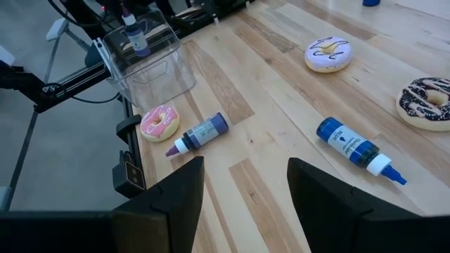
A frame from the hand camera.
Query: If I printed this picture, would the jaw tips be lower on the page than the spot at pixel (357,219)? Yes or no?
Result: no
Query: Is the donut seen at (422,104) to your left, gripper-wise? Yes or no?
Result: no
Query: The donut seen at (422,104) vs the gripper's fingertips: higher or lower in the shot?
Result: higher
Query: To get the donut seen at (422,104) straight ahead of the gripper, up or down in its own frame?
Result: down
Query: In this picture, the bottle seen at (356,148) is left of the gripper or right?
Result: right
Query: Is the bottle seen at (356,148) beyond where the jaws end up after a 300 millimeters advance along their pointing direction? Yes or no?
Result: no
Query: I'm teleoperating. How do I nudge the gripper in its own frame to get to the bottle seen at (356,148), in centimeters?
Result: right 15.9, then down 7.2, then forward 16.8
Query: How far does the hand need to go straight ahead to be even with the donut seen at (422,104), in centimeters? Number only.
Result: 19.9
